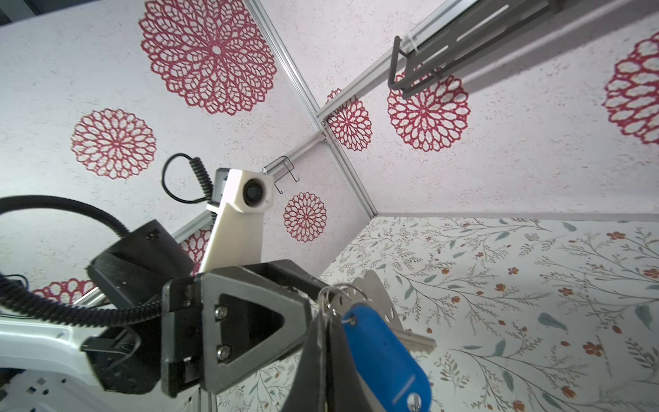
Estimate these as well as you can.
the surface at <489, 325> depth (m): 0.360
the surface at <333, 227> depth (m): 0.896
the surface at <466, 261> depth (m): 0.482
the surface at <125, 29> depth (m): 0.612
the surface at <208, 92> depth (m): 0.705
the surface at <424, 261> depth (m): 0.554
